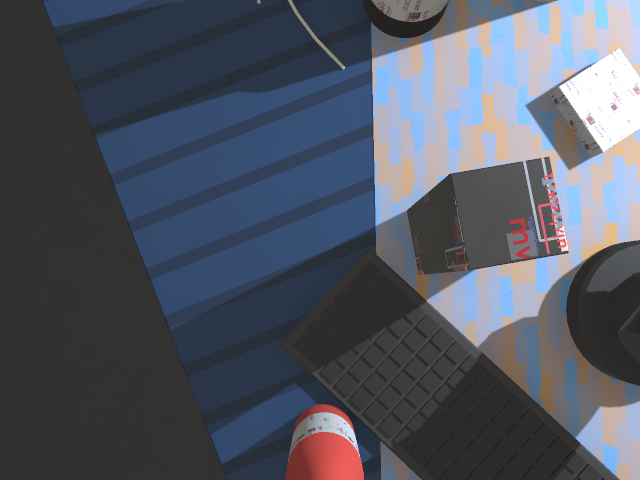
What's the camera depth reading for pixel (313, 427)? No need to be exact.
0.52 m
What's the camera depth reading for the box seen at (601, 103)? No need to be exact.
0.60 m
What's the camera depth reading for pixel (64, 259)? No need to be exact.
1.24 m
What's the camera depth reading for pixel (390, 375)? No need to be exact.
0.60 m
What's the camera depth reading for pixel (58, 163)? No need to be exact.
1.25 m
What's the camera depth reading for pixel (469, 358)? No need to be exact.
0.60 m
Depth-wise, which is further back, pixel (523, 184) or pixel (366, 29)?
pixel (366, 29)
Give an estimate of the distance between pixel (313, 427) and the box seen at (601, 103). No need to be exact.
0.41 m
